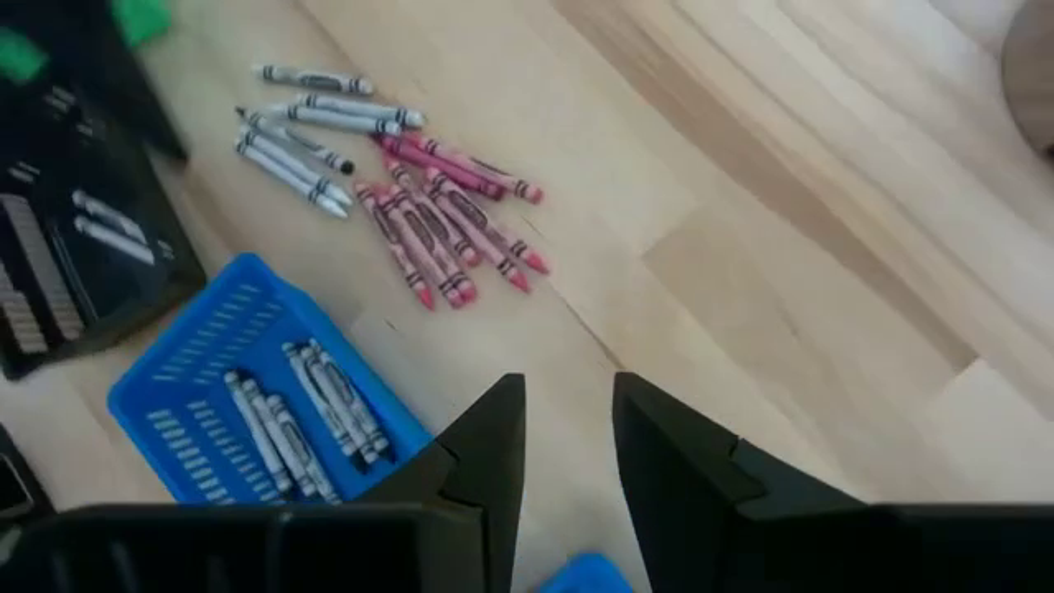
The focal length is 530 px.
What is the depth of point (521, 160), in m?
0.313
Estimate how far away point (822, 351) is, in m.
0.278
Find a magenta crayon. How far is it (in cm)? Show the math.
Pixel: (452, 274)
Edge pixels: (390, 187), (471, 301)
Apparent size = √((471 − 390)² + (301 − 187)²) = 140 px
Physical size ≈ 8.4 cm
Depth = focal length × physical size ÷ apparent size = 530 × 8.4 ÷ 140 = 31.8 cm
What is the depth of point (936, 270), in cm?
27.3
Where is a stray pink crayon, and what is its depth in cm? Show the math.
Pixel: (445, 229)
Edge pixels: (382, 159), (477, 265)
Apparent size = √((477 − 382)² + (265 − 159)²) = 142 px
Physical size ≈ 8.8 cm
Depth = focal length × physical size ÷ apparent size = 530 × 8.8 ÷ 142 = 32.8 cm
